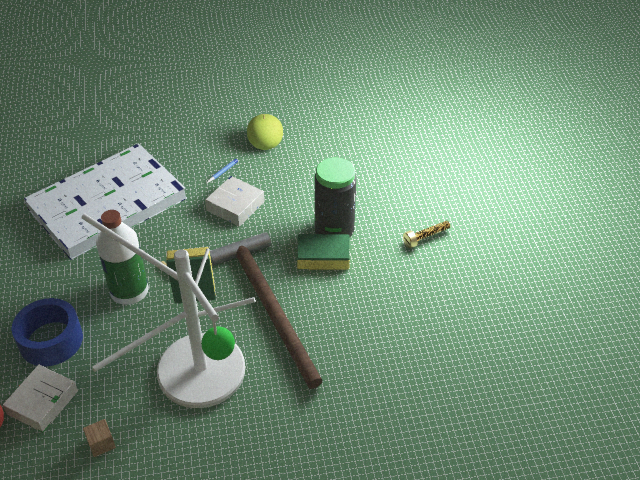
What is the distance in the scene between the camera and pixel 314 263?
1489mm

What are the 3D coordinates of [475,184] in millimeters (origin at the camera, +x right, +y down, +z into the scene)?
(302, -108, 1653)

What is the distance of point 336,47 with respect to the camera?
197.6cm

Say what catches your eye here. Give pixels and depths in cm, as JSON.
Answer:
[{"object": "ball", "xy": [218, 343], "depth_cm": 107.0}, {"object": "bolt", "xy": [425, 233], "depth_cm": 153.5}]

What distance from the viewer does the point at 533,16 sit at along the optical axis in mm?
2066

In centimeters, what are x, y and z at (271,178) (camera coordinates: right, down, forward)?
(-9.5, -12.0, 166.6)

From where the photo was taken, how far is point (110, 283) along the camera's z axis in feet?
4.648

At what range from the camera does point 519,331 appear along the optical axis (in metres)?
1.407

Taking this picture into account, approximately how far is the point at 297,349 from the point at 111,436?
31.2cm

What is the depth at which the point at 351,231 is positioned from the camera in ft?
5.057

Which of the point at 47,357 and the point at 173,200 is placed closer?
the point at 47,357

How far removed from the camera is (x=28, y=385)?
51.27 inches

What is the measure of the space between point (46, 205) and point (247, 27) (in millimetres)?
721

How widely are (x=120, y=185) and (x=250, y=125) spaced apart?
11.08 inches

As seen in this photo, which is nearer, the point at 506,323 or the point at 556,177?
the point at 506,323

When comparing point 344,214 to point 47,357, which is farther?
point 344,214

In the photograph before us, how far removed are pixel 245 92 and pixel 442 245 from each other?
23.57 inches

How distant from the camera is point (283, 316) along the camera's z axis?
1399 mm
